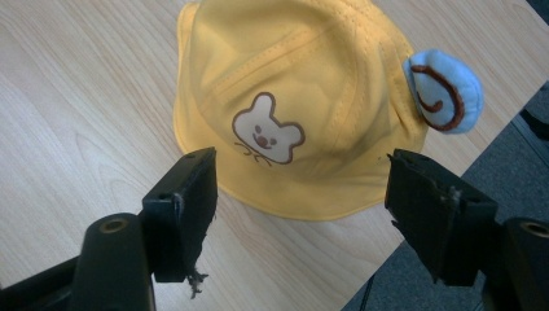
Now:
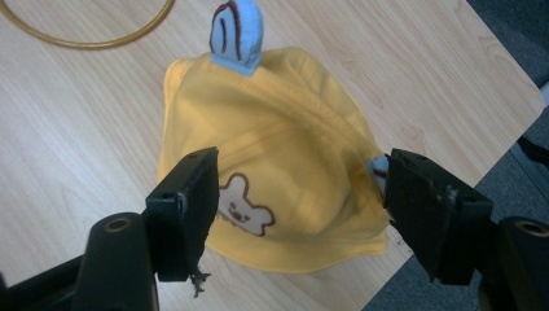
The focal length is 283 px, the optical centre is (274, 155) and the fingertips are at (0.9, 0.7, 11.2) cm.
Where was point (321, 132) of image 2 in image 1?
[357, 25]
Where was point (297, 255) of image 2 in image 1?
[320, 199]
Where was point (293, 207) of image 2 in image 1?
[324, 120]
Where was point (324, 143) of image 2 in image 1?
[359, 37]
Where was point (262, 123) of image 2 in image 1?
[288, 34]
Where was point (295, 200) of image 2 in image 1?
[326, 112]
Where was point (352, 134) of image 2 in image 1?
[390, 23]
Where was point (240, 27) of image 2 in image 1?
out of view
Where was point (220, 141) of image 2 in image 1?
[243, 60]
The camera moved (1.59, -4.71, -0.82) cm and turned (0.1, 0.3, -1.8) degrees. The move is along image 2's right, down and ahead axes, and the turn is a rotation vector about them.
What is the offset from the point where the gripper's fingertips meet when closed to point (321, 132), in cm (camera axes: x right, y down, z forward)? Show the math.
Match in image 1: (357, 25)
Lens distortion: small
Corrected for the turn = (357, 25) rotated by (-0.1, -0.3, 1.8) degrees = (359, 28)
Disparity in y = 28 − 132 = -104 px
Pixels from centre = 28 − 155 = -127 px
Depth = (focal length × move down − pixels from centre × move ahead) / disparity = (283 × (-4.71) − (-127) × (-0.82)) / (-104) = (-1332.93 − 104.14) / (-104) = -1437.07 / (-104) = 13.8 cm
Right of the camera = (x − centre x) × depth / focal length = (321 − 274) × 13.8 / 283 = 2.3 cm
Down from the camera = (y − centre y) × depth / focal length = (132 − 155) × 13.8 / 283 = -1.1 cm
From the fingertips = (right, down, depth) − fingertips = (2.3, -1.1, 13.8) − (0.9, 0.7, 11.2) = (1.4, -1.8, 2.6) cm
Between the fingers? no
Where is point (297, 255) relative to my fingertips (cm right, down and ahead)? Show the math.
Match in image 1: (320, 199)
Lens distortion: small
Corrected for the turn = (320, 199) rotated by (-0.1, -0.3, 1.8) degrees = (317, 201)
Disparity in y = 201 − 255 = -54 px
Pixels from centre = 201 − 155 = 46 px
Depth = (focal length × move down − pixels from centre × move ahead) / disparity = (283 × (-4.71) − 46 × (-0.82)) / (-54) = (-1332.93 − (-37.72)) / (-54) = -1295.21 / (-54) = 24.0 cm
Right of the camera ≈ 2.0 cm
Down from the camera ≈ 8.6 cm
From the fingertips = (right, down, depth) − fingertips = (2.0, 8.6, 24.0) − (0.9, 0.7, 11.2) = (1.1, 7.9, 12.8) cm
Between the fingers? no
